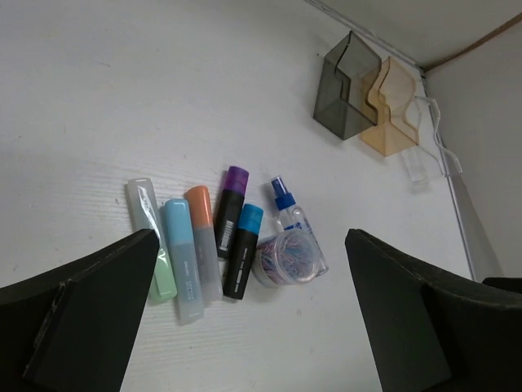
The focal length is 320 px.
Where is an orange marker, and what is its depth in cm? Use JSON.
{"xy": [201, 237], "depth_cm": 32.3}
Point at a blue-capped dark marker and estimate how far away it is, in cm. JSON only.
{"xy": [242, 254], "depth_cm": 34.7}
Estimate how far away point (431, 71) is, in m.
0.845
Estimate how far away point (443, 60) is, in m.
0.826
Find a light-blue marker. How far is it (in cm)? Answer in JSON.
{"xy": [183, 261], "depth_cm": 30.7}
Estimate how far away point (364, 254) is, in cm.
12.5
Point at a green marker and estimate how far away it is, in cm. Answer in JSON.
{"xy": [161, 277], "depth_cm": 29.2}
